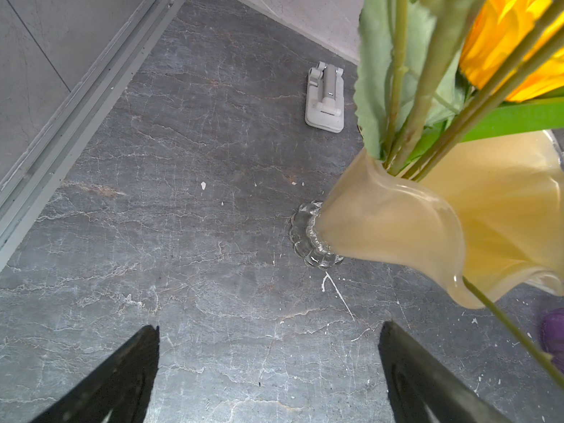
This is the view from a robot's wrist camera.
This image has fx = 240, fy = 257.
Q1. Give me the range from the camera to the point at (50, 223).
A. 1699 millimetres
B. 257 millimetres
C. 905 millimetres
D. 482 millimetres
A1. B.

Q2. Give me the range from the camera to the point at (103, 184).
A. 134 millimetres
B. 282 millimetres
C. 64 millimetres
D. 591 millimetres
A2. B.

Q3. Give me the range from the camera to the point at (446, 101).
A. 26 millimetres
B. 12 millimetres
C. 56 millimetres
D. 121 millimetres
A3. D.

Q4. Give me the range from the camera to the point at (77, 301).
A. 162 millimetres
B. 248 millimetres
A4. B.

